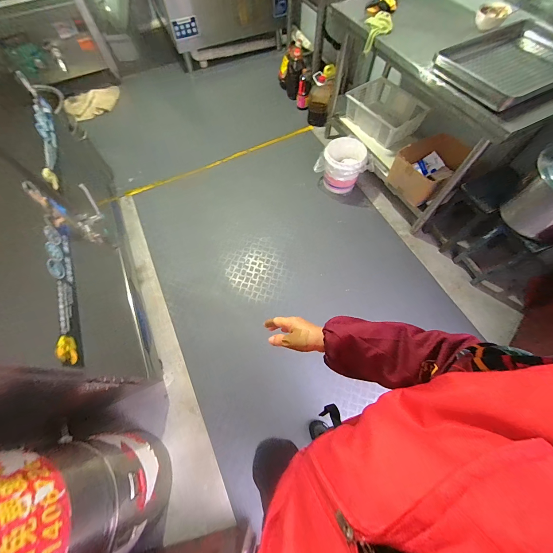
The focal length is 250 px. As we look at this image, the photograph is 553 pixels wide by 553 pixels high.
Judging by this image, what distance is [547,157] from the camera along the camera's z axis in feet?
3.374

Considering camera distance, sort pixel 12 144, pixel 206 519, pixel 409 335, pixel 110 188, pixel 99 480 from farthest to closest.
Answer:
pixel 110 188, pixel 12 144, pixel 206 519, pixel 99 480, pixel 409 335

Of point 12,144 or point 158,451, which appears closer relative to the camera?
point 158,451

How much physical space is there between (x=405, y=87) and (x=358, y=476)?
2258 millimetres

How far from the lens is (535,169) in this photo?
1.041 m

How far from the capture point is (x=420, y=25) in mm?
1498

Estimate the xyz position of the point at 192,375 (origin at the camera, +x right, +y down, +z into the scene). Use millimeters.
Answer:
(-428, 510, 1303)

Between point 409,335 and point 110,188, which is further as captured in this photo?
point 110,188

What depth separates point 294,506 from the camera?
27.3 centimetres

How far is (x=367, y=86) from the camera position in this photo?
183.2 cm

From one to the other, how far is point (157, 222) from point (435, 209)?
1.700 m

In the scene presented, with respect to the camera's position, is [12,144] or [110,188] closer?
[12,144]

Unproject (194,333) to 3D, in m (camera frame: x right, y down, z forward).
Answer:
(-0.451, 0.315, 1.394)

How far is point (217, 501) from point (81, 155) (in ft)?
6.258

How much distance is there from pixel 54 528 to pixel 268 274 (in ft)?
3.929

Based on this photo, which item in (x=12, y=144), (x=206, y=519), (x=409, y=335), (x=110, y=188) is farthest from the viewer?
(x=110, y=188)

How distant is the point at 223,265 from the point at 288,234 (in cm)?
45.6

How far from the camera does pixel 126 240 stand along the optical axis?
5.285 feet

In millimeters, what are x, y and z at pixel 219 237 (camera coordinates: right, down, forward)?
(-370, -252, 1651)

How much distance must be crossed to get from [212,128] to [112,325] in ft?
6.648

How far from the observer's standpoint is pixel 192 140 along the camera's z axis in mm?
2184

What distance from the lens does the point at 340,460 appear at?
265mm

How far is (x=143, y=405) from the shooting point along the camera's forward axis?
1.183 meters
